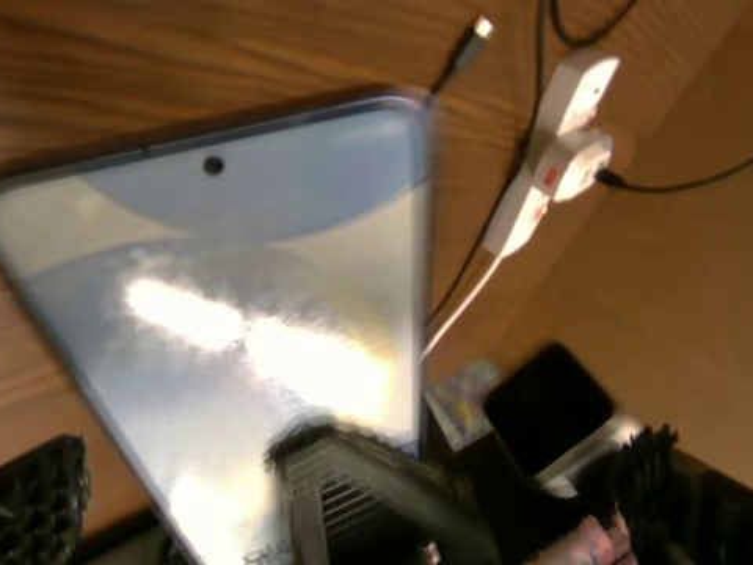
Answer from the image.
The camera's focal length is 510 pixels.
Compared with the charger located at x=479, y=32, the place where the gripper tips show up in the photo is lower.
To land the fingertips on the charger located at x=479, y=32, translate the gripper 8.0 cm to the right, 7.4 cm up and 25.6 cm forward.
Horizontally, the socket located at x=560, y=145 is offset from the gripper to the right.
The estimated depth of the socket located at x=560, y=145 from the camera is 40.9 cm.
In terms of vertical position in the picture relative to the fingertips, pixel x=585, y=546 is further down.
